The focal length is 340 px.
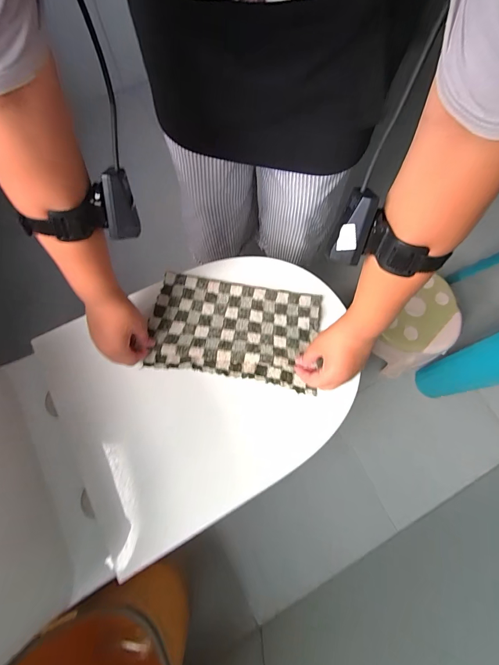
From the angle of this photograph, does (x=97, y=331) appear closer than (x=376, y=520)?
Yes

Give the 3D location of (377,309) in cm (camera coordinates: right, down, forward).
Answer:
(14.0, -2.6, 36.8)

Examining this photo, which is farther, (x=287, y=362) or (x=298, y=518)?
(x=298, y=518)

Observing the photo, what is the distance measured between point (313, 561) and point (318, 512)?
0.11 m

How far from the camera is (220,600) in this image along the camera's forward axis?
86.4 cm

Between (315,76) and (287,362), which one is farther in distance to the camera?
(287,362)

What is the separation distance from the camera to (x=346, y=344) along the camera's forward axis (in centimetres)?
40.9

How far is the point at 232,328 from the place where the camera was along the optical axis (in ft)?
1.73

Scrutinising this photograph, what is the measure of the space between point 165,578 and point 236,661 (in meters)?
0.25

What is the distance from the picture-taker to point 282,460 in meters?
0.49

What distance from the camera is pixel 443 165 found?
0.844 feet

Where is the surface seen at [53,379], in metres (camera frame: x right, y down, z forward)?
(-0.301, 0.071, 0.516)

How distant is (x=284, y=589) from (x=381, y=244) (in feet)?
2.93

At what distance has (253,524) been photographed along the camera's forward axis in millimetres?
962

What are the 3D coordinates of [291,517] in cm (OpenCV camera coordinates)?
(11.8, 51.4, 96.0)

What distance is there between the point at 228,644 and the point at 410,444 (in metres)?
0.68

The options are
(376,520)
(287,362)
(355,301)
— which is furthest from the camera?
(376,520)

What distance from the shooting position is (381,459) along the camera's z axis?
98.3cm

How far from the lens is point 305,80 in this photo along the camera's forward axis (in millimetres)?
390

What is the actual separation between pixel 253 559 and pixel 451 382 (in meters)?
0.69

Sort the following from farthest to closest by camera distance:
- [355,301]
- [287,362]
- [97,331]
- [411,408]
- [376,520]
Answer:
[411,408] → [376,520] → [287,362] → [97,331] → [355,301]

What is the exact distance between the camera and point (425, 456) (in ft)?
3.18

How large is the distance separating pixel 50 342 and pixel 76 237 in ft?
0.85
